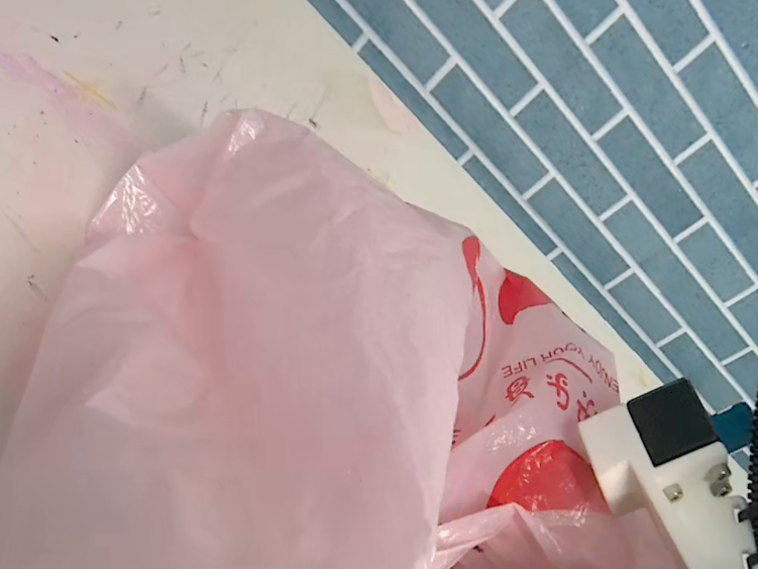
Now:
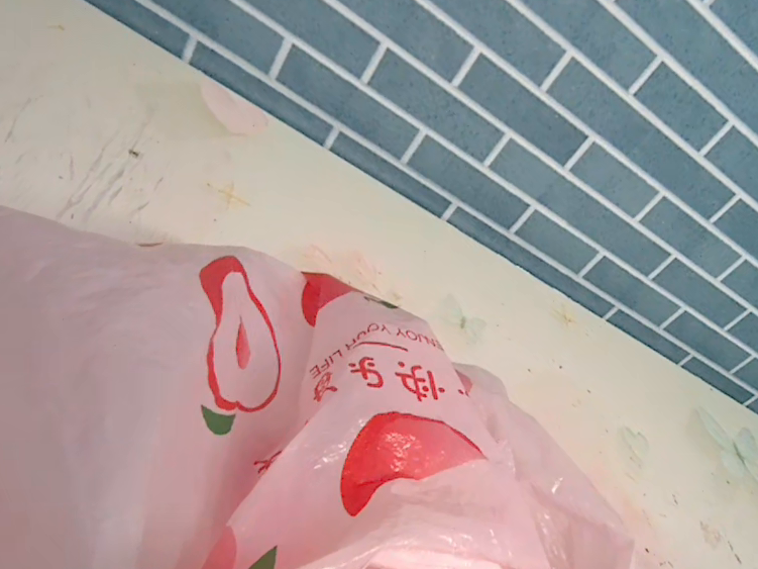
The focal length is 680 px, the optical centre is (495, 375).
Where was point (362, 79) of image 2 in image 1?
[511, 112]
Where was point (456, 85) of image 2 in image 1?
[596, 139]
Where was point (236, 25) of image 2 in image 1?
[409, 34]
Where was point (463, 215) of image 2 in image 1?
[565, 261]
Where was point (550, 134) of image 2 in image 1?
[669, 206]
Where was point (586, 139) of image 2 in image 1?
[701, 219]
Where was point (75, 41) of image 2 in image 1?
[273, 9]
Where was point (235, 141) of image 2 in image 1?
[391, 138]
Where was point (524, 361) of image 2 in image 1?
hidden
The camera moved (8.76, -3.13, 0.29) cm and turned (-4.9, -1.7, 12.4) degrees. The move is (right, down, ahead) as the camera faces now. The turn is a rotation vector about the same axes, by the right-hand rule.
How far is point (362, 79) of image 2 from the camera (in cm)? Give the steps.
Same point in image 1: (511, 112)
Lens distortion: small, but non-square pixels can throw off triangulation
Depth by eye ≈ 55.9 cm
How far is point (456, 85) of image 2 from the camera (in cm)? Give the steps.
Same point in image 1: (596, 139)
Lens distortion: small, but non-square pixels can throw off triangulation
Depth by eye ≈ 56.6 cm
